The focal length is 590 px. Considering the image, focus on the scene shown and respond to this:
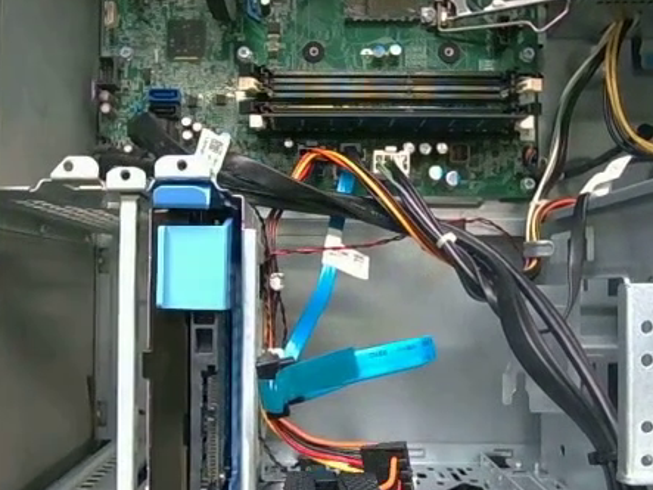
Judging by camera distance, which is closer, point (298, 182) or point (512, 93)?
point (298, 182)

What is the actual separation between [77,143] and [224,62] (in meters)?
0.094

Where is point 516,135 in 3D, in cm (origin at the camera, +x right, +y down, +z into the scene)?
(10.4, -6.0, 33.1)

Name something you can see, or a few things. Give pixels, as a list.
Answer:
- power plug (389, 481)

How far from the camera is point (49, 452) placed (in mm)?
242

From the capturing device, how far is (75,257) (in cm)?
29.8

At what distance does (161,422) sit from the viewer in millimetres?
180

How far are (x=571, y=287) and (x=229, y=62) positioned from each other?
0.212 m

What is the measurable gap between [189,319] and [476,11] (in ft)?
0.816

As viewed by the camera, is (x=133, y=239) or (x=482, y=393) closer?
(x=133, y=239)

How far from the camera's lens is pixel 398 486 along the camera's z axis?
0.189 metres

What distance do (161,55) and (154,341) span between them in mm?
202

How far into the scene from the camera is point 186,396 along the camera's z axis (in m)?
0.181

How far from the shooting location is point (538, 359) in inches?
8.58

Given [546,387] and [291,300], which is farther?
[291,300]

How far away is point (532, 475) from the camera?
31.3 centimetres

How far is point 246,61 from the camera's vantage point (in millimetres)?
328

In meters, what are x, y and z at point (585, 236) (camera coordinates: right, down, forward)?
(0.113, -0.003, 0.263)
